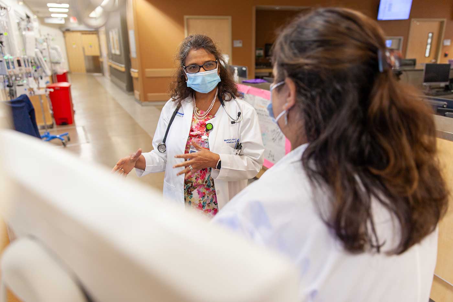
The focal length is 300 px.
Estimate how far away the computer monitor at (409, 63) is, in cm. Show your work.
Endpoints: (400, 62), (416, 62)
Physical size ≈ 33.7 cm
Apparent size = 416 - 400 = 16 px
Depth = focal length * physical size / apparent size = 300 * 33.7 / 16 = 631.9 cm
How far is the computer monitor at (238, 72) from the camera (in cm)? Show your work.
Endpoints: (231, 71), (247, 72)
Physical size ≈ 23.8 cm
Apparent size = sqrt((247 - 231)^2 + (72 - 71)^2) = 16 px
Depth = focal length * physical size / apparent size = 300 * 23.8 / 16 = 446.2 cm
